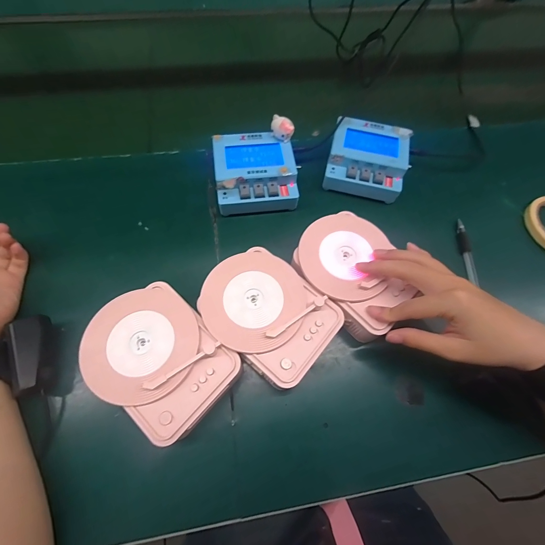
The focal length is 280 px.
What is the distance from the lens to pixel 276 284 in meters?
0.28

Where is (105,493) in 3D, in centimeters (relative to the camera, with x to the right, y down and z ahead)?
(-14.7, 19.5, 24.6)

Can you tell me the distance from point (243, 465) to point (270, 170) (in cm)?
31.8

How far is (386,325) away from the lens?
27.4 centimetres

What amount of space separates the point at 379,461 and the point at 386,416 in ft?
0.14

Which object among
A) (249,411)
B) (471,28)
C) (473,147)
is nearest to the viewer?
(249,411)

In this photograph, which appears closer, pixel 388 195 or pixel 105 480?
pixel 105 480

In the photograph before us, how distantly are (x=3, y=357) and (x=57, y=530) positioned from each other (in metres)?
0.15

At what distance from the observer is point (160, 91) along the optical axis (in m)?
0.58

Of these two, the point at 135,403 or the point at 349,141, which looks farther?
the point at 349,141

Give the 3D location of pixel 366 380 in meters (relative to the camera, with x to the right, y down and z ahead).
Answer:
(0.099, 0.114, 0.293)

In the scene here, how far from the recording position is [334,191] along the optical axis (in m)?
0.39

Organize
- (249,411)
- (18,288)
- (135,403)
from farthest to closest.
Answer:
(18,288)
(249,411)
(135,403)

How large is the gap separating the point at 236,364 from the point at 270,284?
8.3 centimetres

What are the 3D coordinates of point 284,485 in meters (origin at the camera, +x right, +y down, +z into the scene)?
(0.011, 0.193, 0.253)

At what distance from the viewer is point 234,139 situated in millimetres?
361

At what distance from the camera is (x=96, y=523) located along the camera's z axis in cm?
23.6

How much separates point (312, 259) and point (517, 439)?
0.882 feet

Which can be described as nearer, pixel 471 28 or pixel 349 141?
pixel 349 141

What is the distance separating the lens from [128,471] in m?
0.25

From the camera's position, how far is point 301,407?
281 mm

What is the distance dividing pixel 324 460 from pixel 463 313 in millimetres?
182

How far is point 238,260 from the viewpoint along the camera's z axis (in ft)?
0.96
